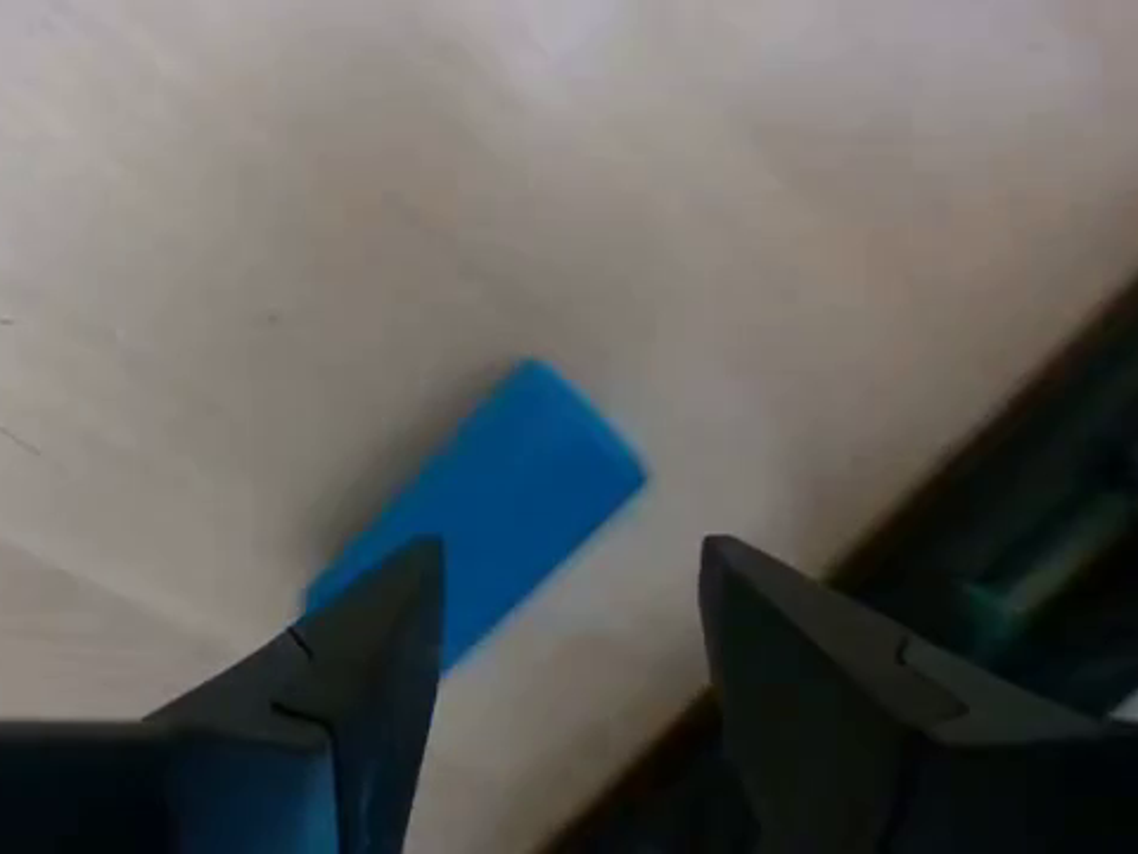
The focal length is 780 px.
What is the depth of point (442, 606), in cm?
10.0
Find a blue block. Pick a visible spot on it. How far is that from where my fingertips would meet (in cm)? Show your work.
Where the fingertips would meet: at (577, 560), depth ≈ 10.9 cm
Blue block: at (477, 513), depth ≈ 12.9 cm
Ahead = object depth - fingertip depth = 12.9 - 10.9 = 2.0 cm
Right of the fingertips ≈ -1.5 cm
Down from the fingertips ≈ -0.4 cm
Distance = √(ahead² + right² + down²) = √(2.0² + (-1.5)² + (-0.4)²) = 2.5 cm
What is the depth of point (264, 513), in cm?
14.5
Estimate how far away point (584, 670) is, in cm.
16.9
